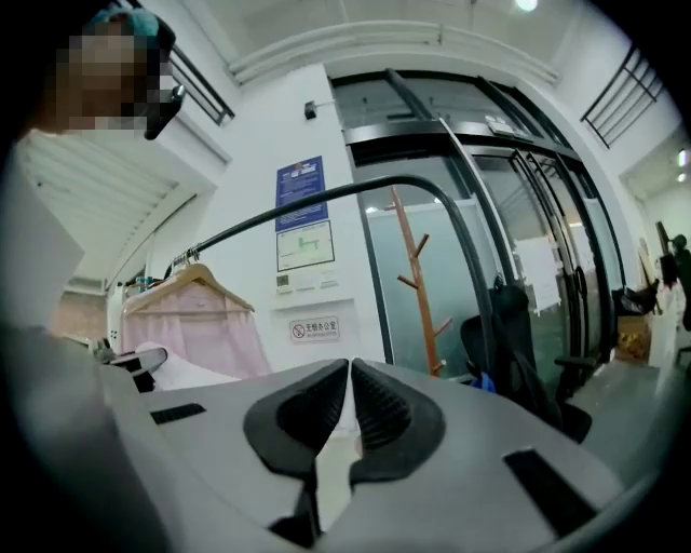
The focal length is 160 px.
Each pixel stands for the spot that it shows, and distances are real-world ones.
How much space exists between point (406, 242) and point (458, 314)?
728mm

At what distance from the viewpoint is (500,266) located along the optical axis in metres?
0.901

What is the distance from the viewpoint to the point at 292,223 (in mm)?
801

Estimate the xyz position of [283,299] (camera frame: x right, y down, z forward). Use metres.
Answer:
(-0.318, 0.099, 0.751)

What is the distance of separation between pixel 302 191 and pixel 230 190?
672mm

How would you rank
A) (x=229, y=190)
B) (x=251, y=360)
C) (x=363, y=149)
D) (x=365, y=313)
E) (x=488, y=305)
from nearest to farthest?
(x=488, y=305) → (x=251, y=360) → (x=365, y=313) → (x=229, y=190) → (x=363, y=149)

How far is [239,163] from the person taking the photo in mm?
1014

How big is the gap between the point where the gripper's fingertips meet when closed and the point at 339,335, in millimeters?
644

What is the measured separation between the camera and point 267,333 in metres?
0.778

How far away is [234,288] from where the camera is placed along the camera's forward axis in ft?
2.697

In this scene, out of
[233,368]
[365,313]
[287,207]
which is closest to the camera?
[287,207]

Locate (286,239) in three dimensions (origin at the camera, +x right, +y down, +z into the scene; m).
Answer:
(-0.322, -0.204, 0.792)

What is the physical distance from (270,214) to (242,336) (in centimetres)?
44.1

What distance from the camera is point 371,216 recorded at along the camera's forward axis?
114.4cm

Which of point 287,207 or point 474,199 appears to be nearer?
point 287,207

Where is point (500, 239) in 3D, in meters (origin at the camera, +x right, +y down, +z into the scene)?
(1.032, -0.274, 0.867)

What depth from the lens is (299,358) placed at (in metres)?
0.735

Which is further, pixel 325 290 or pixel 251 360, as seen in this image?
pixel 325 290

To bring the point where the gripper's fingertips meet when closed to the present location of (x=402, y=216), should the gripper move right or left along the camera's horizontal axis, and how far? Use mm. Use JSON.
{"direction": "right", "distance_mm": 210}

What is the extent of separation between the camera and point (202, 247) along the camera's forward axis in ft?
1.405

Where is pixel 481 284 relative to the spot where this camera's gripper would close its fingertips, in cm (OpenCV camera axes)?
(24.7, -4.3, 14.5)

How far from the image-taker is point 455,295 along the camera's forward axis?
3.185 feet

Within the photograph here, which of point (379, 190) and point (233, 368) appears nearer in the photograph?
point (233, 368)

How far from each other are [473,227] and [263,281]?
1426 mm

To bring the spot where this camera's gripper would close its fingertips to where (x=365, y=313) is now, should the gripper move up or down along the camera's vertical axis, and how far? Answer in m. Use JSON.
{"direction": "down", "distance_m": 0.096}

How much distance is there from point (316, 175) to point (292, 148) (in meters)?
0.379

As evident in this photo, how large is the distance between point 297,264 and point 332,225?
250mm
